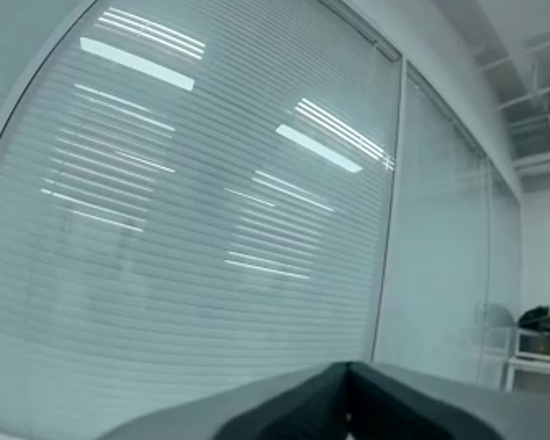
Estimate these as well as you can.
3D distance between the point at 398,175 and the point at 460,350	1343 mm
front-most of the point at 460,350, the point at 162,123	The point at 162,123
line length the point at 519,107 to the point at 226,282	4106 mm
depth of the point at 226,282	800 mm
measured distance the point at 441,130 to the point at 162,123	1742 mm
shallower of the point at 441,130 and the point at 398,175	The point at 398,175
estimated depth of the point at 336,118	1075 mm
